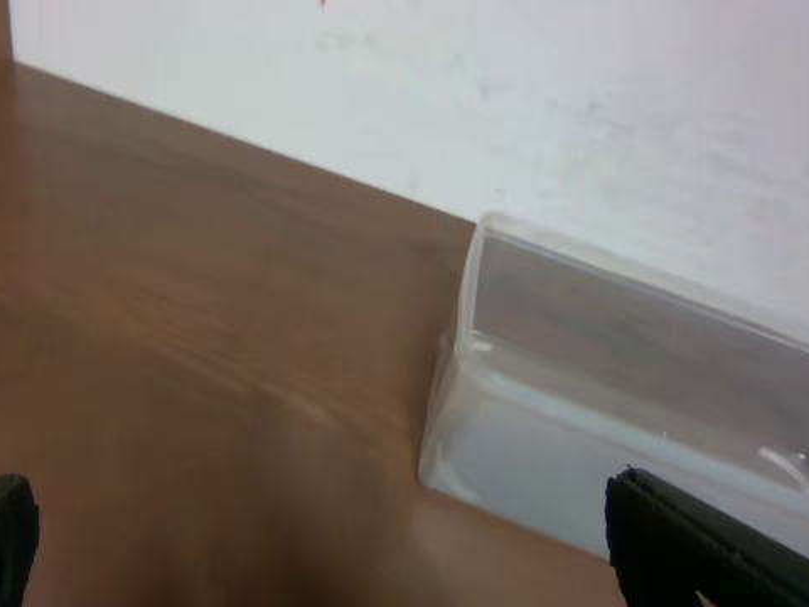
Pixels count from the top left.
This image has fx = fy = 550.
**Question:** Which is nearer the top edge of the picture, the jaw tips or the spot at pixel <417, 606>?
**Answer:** the jaw tips

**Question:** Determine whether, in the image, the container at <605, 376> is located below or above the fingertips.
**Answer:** above

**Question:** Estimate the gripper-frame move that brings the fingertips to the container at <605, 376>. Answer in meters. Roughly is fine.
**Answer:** right 0.20, down 0.16, forward 0.28

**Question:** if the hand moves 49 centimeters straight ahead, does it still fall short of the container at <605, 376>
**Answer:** nope

